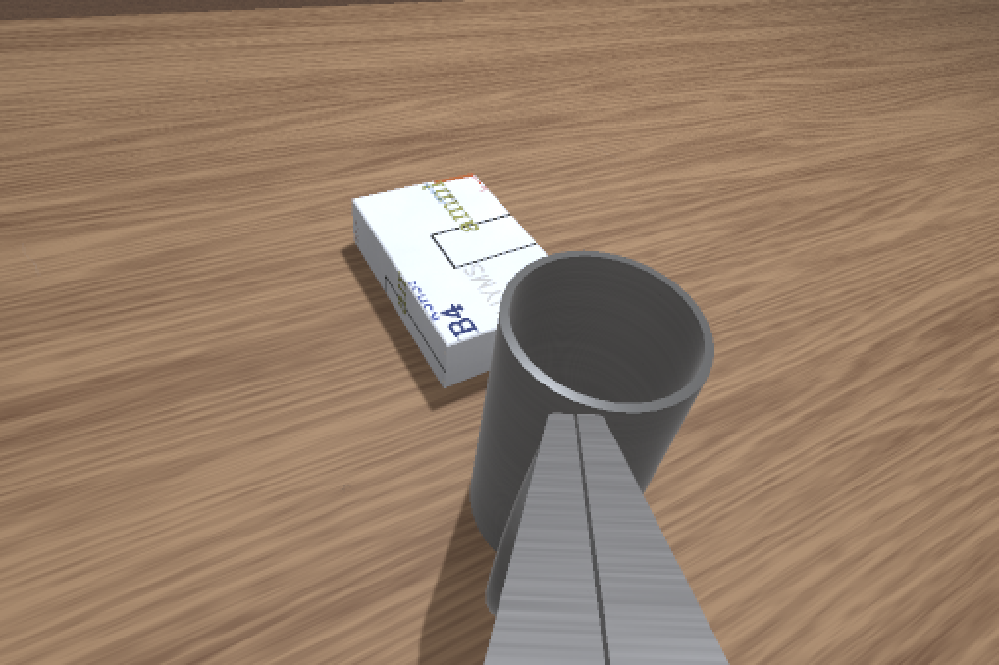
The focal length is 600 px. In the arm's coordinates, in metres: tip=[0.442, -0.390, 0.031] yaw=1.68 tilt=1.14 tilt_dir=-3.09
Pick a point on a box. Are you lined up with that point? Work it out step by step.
Box: at (444, 265)
Going straight down, the gripper lands at: (540, 522)
Error right in the picture ≈ -0.042 m
Error up in the picture ≈ 0.159 m
Picture right, in the arm's axes = (cos(yaw), sin(yaw)) = (cos(1.68), sin(1.68)) = (-0.109, 0.994)
Picture up, in the arm's axes = (-sin(yaw), cos(yaw)) = (-0.994, -0.109)
Move = error right · picture right + error up · picture up = -0.042 · (-0.109, 0.994) + 0.159 · (-0.994, -0.109) = (-0.153, -0.059) m
New position = tip + move = (0.442, -0.390) + (-0.153, -0.059) = (0.289, -0.449) m
Length of the move = √((-0.153)² + (-0.059)²) = 0.164 m
Lined up (within 0.02 m)? 0.164 ≥ 0.02, so no
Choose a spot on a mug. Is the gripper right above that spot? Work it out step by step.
Mug: at (593, 352)
Going straight down, the gripper lands at: (540, 522)
Error right in the picture ≈ 0.025 m
Error up in the picture ≈ 0.085 m
Picture right, in the arm's axes = (cos(yaw), sin(yaw)) = (cos(1.68), sin(1.68)) = (-0.109, 0.994)
Picture up, in the arm's axes = (-sin(yaw), cos(yaw)) = (-0.994, -0.109)
Move = error right · picture right + error up · picture up = 0.025 · (-0.109, 0.994) + 0.085 · (-0.994, -0.109) = (-0.087, 0.016) m
New position = tip + move = (0.442, -0.390) + (-0.087, 0.016) = (0.355, -0.374) m
Length of the move = √((-0.087)² + 0.016²) = 0.088 m
Lined up (within 0.02 m)? 0.088 ≥ 0.02, so no
